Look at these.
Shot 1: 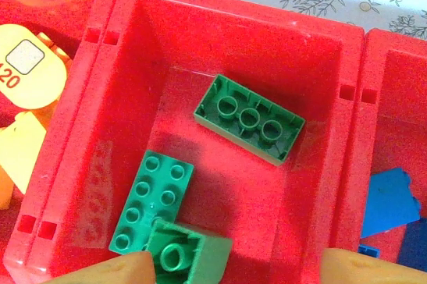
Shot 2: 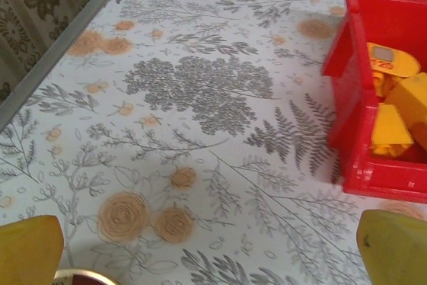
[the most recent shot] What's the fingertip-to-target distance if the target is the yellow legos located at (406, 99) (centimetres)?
25.5
